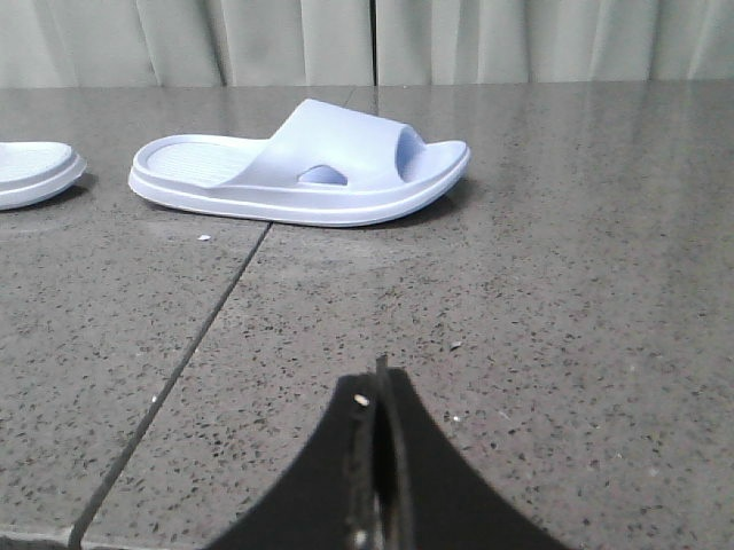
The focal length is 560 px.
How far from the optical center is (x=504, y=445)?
0.198m

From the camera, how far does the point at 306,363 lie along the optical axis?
9.52 inches

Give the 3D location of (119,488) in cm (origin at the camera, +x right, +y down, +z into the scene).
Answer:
(-8.1, 7.5, 18.9)

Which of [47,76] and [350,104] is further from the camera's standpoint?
[47,76]

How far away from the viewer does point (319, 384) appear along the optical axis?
230 millimetres

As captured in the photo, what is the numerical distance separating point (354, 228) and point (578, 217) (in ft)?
0.462

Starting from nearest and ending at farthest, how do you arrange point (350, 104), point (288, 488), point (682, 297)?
point (288, 488), point (682, 297), point (350, 104)

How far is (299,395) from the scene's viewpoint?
0.224 metres

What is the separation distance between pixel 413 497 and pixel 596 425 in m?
0.158

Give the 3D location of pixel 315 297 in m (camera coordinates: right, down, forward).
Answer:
(-0.024, 0.018, 0.287)

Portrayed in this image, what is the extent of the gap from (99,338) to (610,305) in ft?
0.790

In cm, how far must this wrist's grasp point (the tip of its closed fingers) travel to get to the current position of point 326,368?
12.4

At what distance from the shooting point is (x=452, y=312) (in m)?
0.271

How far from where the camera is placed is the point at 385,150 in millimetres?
362

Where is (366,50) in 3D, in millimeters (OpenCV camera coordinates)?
(4, -261, 701)

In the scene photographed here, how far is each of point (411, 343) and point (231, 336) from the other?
0.083 meters

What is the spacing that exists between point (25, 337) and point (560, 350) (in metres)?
0.244

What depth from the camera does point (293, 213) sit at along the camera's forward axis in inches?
14.15

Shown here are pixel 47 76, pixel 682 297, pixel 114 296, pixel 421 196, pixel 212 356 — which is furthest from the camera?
pixel 47 76

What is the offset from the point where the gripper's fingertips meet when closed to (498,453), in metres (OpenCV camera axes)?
(0.043, 0.034, 0.079)

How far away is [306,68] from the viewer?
2.381 ft

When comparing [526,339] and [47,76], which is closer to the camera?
[526,339]

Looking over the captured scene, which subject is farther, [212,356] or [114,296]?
[114,296]

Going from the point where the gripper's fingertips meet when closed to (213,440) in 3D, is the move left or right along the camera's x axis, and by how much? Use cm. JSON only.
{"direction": "left", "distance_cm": 5.7}

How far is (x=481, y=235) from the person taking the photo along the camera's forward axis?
1.118ft

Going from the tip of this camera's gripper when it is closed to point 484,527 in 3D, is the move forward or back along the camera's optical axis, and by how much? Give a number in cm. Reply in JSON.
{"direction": "back", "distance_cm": 5.3}

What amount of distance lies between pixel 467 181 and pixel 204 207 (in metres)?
0.189
